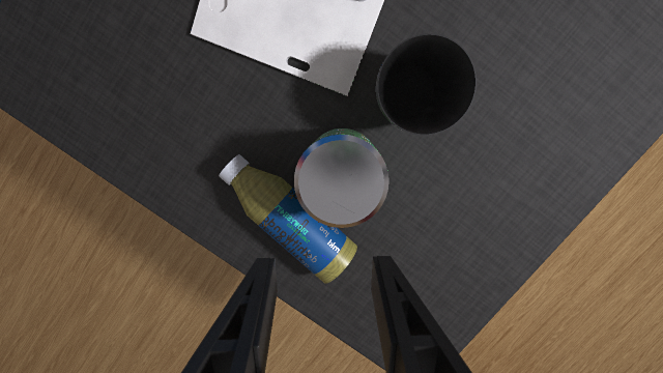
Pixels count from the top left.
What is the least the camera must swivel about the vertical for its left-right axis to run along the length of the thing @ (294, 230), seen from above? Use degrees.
43°
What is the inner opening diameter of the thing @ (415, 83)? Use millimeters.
75 millimetres
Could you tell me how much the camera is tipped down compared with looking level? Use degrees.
78°
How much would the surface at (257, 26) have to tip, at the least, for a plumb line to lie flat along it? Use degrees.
90°
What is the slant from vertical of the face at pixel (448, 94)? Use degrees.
11°
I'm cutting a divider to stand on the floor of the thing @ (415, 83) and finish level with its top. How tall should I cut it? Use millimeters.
85 millimetres
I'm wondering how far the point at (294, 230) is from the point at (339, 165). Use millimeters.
102 millimetres
